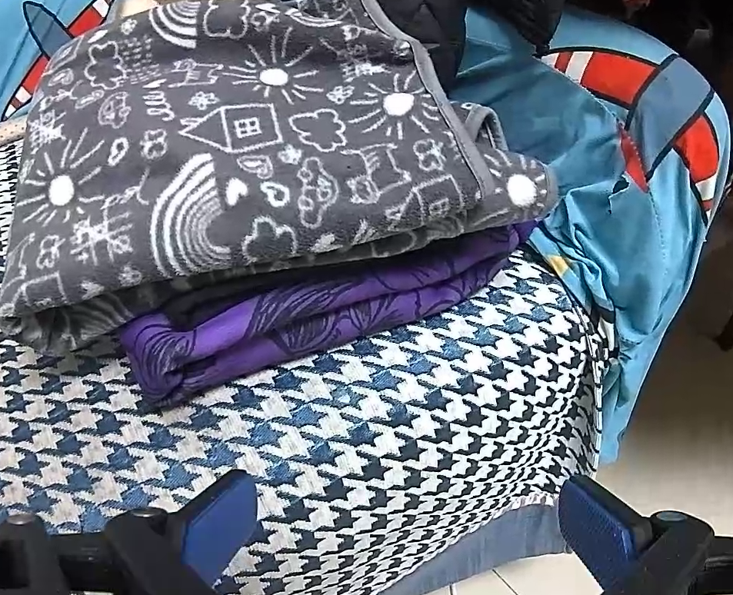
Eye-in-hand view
[request] Tell me the distance from the viewpoint to the folded purple garment located at (311, 313). Tell me briefly.
[reply] Looking through the camera, the folded purple garment located at (311, 313) is about 28.3 cm away.
[request] Measure how far the point at (227, 234) and the point at (604, 569) are from each other. Tell me briefly.
[reply] distance from the point at (227, 234) to the point at (604, 569) is roughly 19.6 cm
